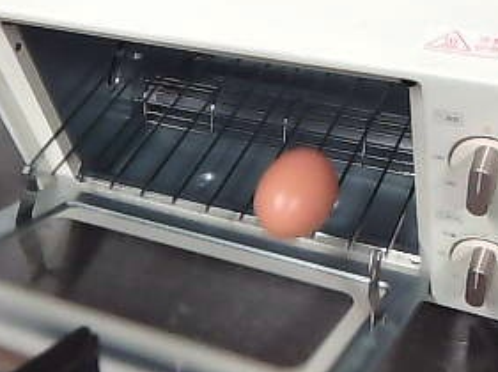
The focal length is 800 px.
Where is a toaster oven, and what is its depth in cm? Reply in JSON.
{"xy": [206, 15], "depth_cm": 42.1}
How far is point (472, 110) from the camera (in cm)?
36.5
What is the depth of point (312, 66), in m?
0.389
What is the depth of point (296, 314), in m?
0.522
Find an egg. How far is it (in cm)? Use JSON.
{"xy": [296, 192], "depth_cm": 46.6}
